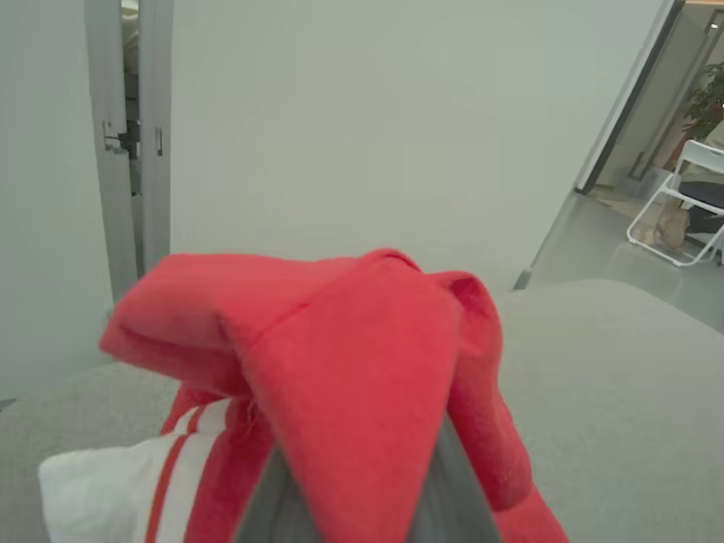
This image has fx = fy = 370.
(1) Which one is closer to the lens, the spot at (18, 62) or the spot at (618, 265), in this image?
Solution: spot at (18, 62)
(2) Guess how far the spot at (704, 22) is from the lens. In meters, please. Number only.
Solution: 3.09
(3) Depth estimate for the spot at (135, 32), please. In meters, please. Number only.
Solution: 0.44
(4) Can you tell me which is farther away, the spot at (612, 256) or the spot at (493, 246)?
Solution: spot at (612, 256)
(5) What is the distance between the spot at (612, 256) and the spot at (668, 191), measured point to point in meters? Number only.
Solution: 0.69
